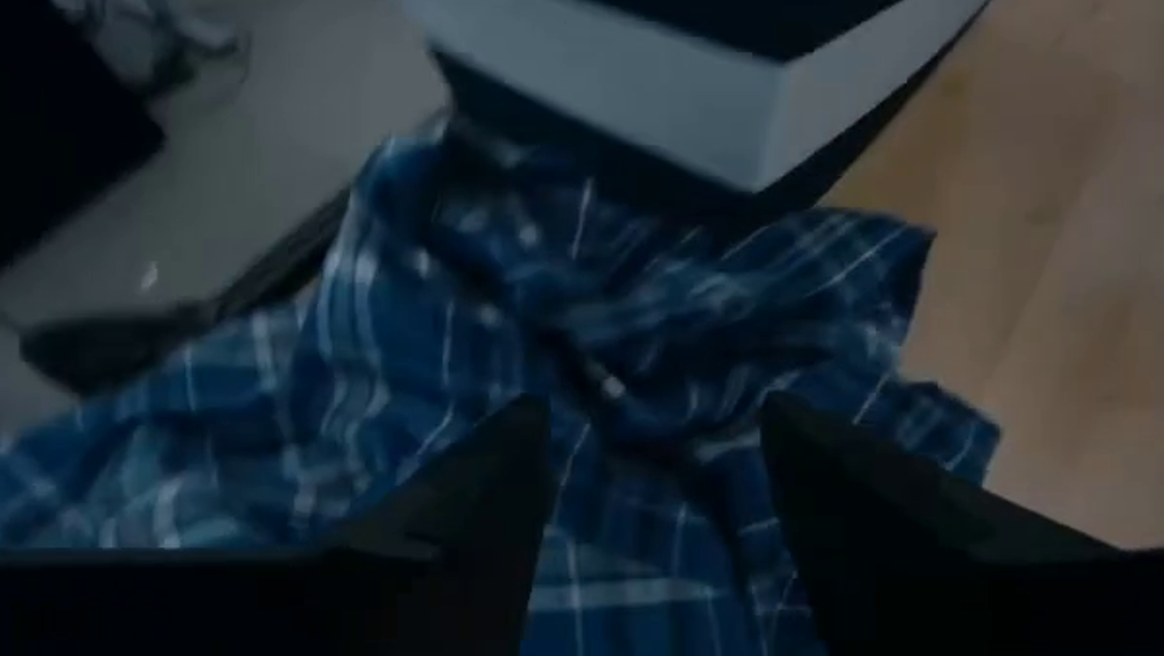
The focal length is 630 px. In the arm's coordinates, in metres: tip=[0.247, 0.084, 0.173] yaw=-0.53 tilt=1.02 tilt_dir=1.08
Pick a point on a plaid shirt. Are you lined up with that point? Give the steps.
Plaid shirt: at (617, 368)
Spot straight below the gripper: (657, 583)
Gap right in the picture ≈ -0.009 m
Gap up in the picture ≈ 0.054 m
Picture right, in the arm's axes = (cos(yaw), sin(yaw)) = (cos(-0.53), sin(-0.53)) = (0.863, -0.506)
Picture up, in the arm's axes = (-sin(yaw), cos(yaw)) = (0.506, 0.863)
Move = gap right × picture right + gap up × picture up = -0.009 × (0.863, -0.506) + 0.054 × (0.506, 0.863) = (0.020, 0.051) m
Target = tip + move = (0.247, 0.084) + (0.020, 0.051) = (0.267, 0.135) m
Distance to move = √(0.020² + 0.051²) = 0.055 m
Lined up (within 0.02 m)? 0.055 ≥ 0.02, so no
